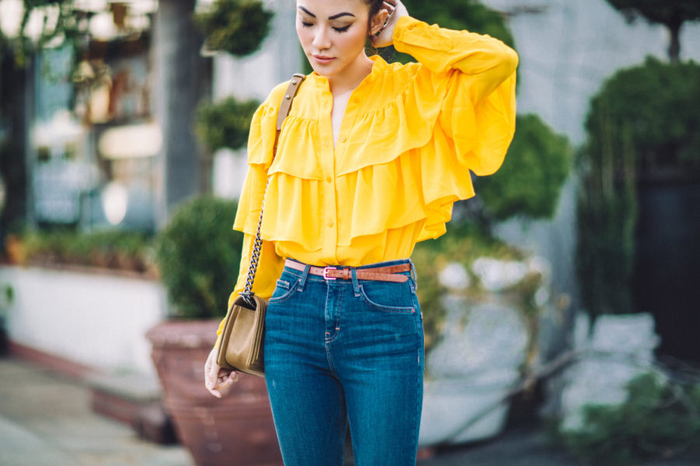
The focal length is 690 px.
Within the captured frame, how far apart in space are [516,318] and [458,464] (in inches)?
37.2

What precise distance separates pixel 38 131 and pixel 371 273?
7.69m

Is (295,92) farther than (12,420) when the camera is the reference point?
No

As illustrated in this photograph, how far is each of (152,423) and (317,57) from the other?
3.57m

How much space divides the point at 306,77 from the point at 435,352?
250cm

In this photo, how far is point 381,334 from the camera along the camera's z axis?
5.41 feet

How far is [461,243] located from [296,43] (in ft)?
5.88

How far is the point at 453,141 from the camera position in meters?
1.76

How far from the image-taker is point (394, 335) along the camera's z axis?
1653 millimetres

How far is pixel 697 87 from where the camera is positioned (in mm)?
4395

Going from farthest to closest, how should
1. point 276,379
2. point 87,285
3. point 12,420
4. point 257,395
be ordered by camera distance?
1. point 87,285
2. point 12,420
3. point 257,395
4. point 276,379

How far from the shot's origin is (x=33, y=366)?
278 inches

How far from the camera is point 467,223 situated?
4.97 m

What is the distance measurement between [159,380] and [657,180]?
3.60 metres

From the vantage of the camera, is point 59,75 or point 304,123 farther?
point 59,75

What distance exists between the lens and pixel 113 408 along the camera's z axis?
511 centimetres

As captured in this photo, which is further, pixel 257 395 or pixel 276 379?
pixel 257 395

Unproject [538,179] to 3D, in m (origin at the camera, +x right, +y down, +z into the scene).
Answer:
(1.24, -0.36, 4.54)

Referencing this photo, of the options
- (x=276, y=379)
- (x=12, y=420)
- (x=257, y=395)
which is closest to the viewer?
(x=276, y=379)

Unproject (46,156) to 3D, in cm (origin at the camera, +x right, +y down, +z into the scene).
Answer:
(-356, -90, 807)

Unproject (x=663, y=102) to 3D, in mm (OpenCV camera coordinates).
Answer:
(2060, -857, 4527)

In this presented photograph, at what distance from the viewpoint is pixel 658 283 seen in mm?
4863

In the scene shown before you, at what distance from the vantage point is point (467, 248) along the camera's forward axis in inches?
172
